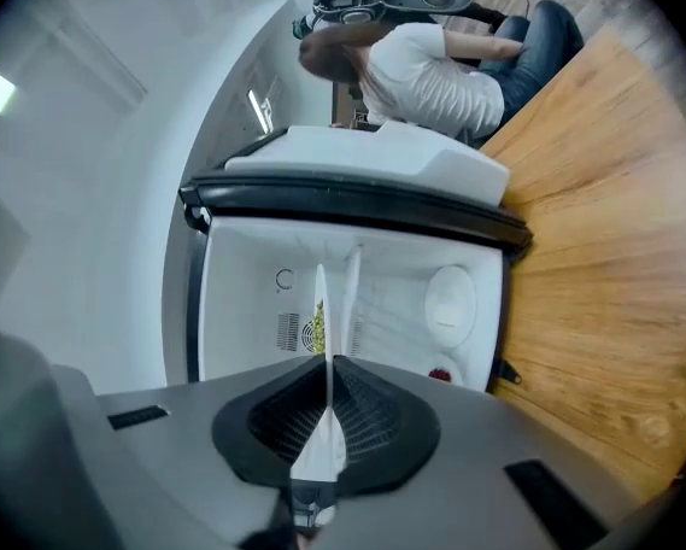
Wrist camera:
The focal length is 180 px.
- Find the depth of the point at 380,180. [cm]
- 17.6 centimeters
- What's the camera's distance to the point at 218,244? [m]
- 0.206 meters
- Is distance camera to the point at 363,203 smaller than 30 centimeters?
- yes
